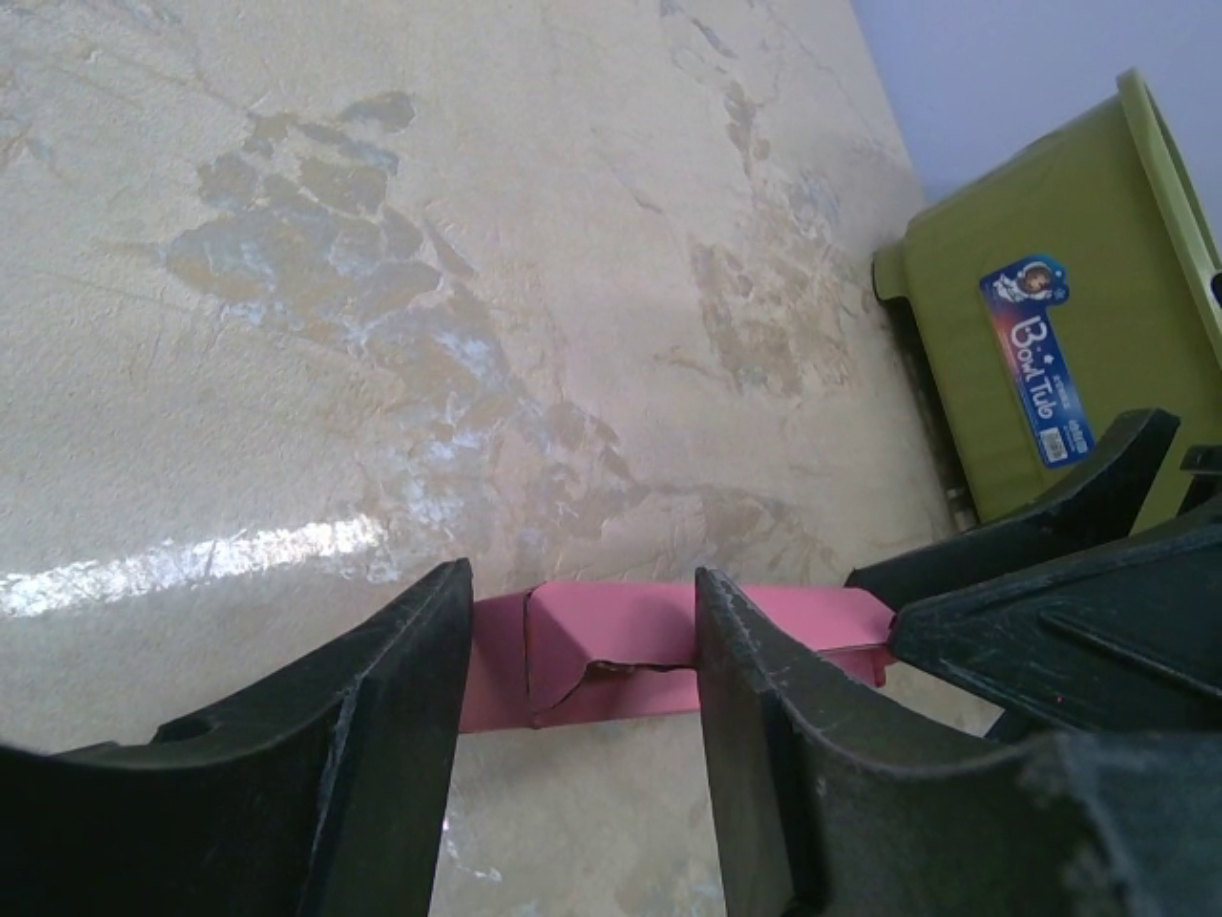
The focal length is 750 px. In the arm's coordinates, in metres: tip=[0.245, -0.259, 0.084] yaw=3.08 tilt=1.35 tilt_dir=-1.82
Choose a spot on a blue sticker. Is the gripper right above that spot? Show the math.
Blue sticker: pixel (1020, 291)
Going straight down, the gripper lands at: (582, 587)
Gap right in the image ≈ 0.312 m
Gap up in the image ≈ 0.233 m
Image right, in the arm's axes = (cos(yaw), sin(yaw)) = (cos(3.08), sin(3.08)) = (-0.998, 0.062)
Image up, in the arm's axes = (-sin(yaw), cos(yaw)) = (-0.062, -0.998)
Move = gap right · image right + gap up · image up = 0.312 · (-0.998, 0.062) + 0.233 · (-0.062, -0.998) = (-0.326, -0.213) m
Goal = tip + move = (0.245, -0.259) + (-0.326, -0.213) = (-0.081, -0.472) m
Distance to move = √((-0.326)² + (-0.213)²) = 0.389 m
Lined up (within 0.02 m)? 0.389 ≥ 0.02, so no
